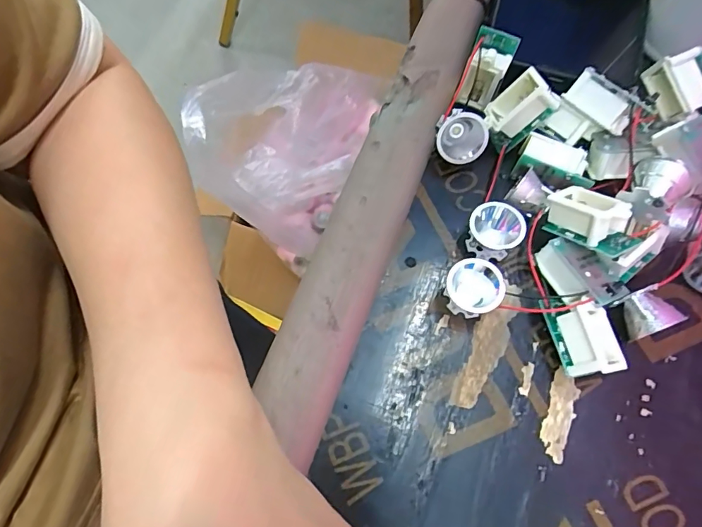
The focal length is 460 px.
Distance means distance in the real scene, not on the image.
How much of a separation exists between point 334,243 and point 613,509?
14.9cm

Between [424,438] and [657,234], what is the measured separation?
0.413 feet

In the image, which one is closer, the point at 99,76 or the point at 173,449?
the point at 173,449

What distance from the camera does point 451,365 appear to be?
19.4 centimetres

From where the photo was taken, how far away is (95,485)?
0.225 metres

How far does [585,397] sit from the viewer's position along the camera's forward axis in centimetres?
18.9

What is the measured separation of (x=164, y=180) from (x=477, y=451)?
0.186 m

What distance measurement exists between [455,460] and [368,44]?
3.467 ft

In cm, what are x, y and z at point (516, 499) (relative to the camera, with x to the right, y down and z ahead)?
(6.3, 9.0, 17.5)

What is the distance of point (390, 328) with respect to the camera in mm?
200

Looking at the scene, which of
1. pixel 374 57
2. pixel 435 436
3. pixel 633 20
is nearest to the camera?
pixel 435 436

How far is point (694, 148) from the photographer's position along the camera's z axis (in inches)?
7.15

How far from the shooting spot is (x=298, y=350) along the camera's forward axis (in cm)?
18.5

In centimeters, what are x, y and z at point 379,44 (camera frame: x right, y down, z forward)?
(6.1, -48.9, 104.0)

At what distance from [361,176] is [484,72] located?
0.080 m

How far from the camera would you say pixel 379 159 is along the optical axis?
21.8 centimetres

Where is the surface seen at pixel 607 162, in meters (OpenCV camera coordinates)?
(0.111, -0.043, 0.204)

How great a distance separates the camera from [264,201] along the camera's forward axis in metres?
0.605

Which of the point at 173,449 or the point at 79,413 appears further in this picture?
the point at 79,413

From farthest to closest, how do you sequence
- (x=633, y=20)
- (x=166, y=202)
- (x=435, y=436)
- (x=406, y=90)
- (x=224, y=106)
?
(x=224, y=106), (x=633, y=20), (x=406, y=90), (x=166, y=202), (x=435, y=436)

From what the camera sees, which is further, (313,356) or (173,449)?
(313,356)

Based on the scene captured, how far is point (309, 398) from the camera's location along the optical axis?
0.585ft

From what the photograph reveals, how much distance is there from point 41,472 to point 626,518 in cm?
26.9
